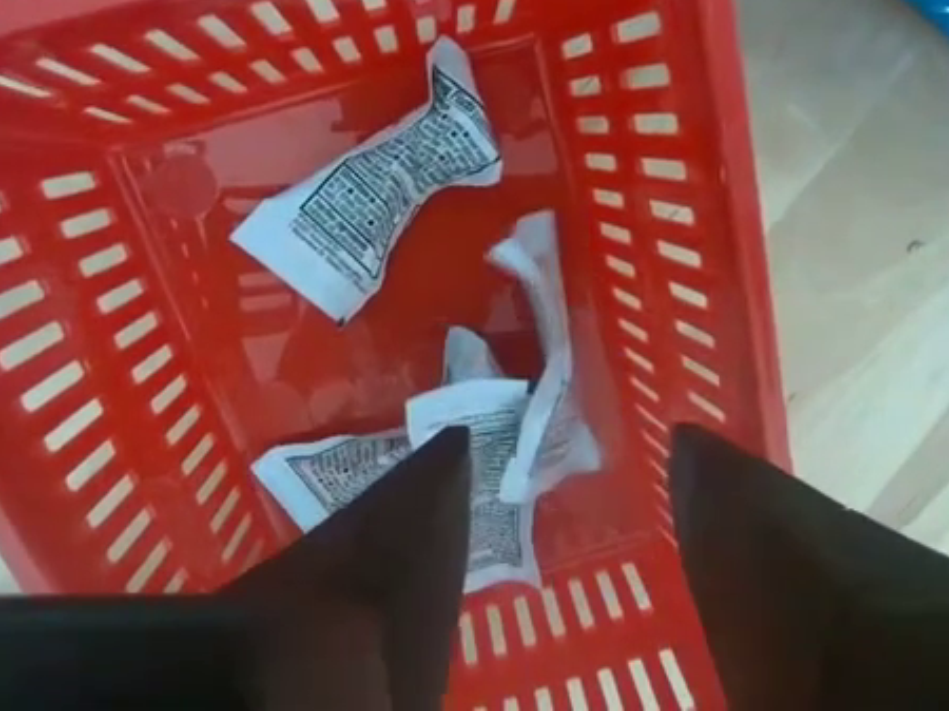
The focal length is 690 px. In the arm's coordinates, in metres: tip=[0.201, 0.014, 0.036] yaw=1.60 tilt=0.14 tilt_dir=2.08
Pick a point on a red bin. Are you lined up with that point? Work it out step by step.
Red bin: at (32, 268)
Spot straight below the gripper: (544, 378)
Error right in the image ≈ -0.087 m
Error up in the image ≈ 0.028 m
Image right, in the arm's axes = (cos(yaw), sin(yaw)) = (cos(1.60), sin(1.60)) = (-0.029, 1.000)
Image up, in the arm's axes = (-sin(yaw), cos(yaw)) = (-1.000, -0.029)
Move = error right × image right + error up × image up = -0.087 × (-0.029, 1.000) + 0.028 × (-1.000, -0.029) = (-0.025, -0.088) m
New position = tip + move = (0.201, 0.014) + (-0.025, -0.088) = (0.176, -0.074) m
Length of the move = √((-0.025)² + (-0.088)²) = 0.091 m
Lined up (within 0.02 m)? 0.091 ≥ 0.02, so no
